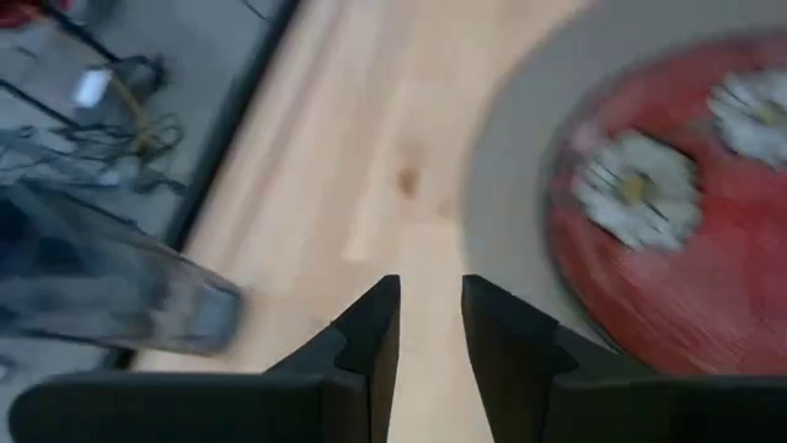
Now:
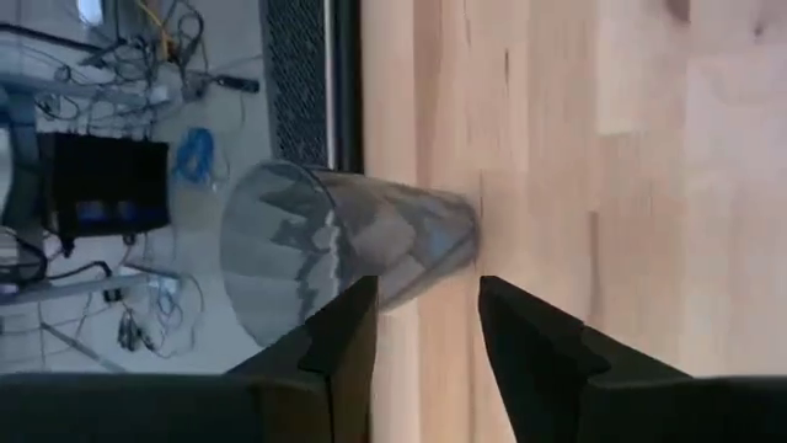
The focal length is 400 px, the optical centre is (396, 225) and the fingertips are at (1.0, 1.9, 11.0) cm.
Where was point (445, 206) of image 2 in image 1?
[214, 286]
